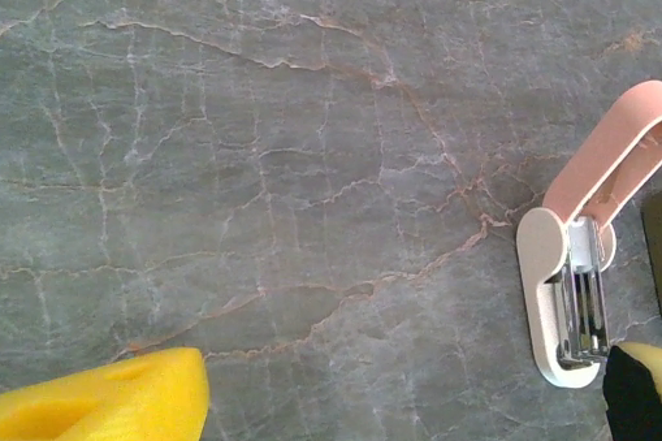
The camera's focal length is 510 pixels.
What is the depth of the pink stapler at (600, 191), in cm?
17.9
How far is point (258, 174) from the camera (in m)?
0.164
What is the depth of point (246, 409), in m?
0.143
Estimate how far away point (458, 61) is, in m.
0.216
